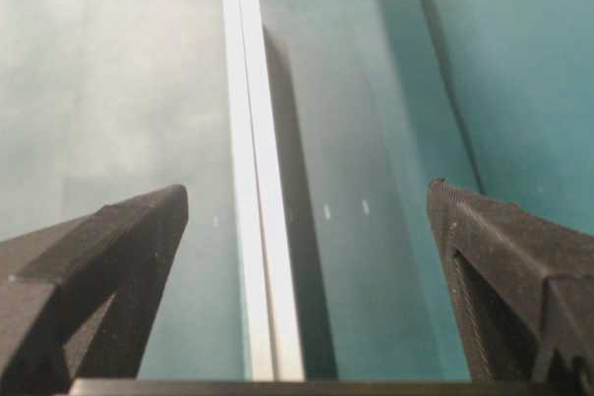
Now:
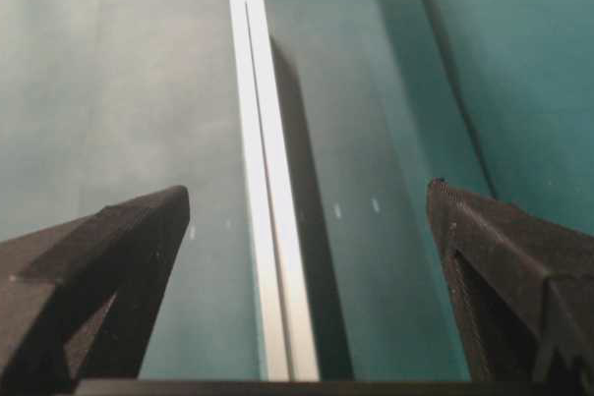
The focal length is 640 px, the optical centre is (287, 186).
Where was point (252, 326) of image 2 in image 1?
[237, 327]
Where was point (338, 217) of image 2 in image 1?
[328, 218]
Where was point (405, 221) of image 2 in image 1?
[395, 224]
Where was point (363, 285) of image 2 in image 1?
[351, 288]
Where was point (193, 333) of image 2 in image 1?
[176, 333]
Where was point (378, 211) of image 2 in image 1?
[367, 213]
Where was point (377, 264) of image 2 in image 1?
[365, 267]
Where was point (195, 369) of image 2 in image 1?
[178, 371]
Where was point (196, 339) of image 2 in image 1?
[179, 339]
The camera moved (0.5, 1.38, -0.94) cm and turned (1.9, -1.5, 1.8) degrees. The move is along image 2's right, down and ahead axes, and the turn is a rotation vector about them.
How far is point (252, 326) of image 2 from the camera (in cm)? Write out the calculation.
Match in image 1: (237, 327)
Lens distortion: small
Without the rotation = (237, 327) rotated by (-1.9, 1.5, -1.8) degrees = (258, 350)
Disparity in y = 350 - 326 = 24 px
Pixels from centre = 350 - 186 = 164 px
Depth = (focal length × move down - pixels from centre × move ahead) / disparity = (640 × 1.38 - 164 × (-0.94)) / 24 = (883.2 - (-154.16)) / 24 = 1037.36 / 24 = 43.2 cm
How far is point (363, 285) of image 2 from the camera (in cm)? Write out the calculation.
Match in image 1: (351, 288)
Lens distortion: small
Without the rotation = (351, 288) rotated by (-1.9, 1.5, -1.8) degrees = (372, 308)
Disparity in y = 308 - 285 = 23 px
Pixels from centre = 308 - 186 = 122 px
Depth = (focal length × move down - pixels from centre × move ahead) / disparity = (640 × 1.38 - 122 × (-0.94)) / 23 = (883.2 - (-114.68)) / 23 = 997.88 / 23 = 43.4 cm
